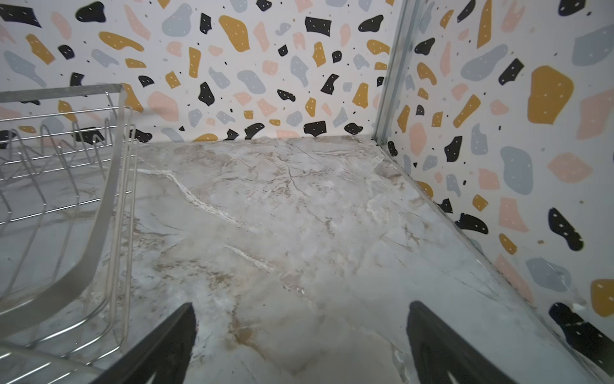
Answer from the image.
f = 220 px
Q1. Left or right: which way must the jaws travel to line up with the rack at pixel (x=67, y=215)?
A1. left

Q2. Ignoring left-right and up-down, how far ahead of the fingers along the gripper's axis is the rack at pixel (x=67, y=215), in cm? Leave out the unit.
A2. 18.3

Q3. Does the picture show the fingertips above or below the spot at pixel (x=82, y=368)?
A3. above

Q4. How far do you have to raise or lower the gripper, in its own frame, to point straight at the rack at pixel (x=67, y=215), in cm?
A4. down 6.8

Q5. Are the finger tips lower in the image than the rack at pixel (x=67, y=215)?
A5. yes

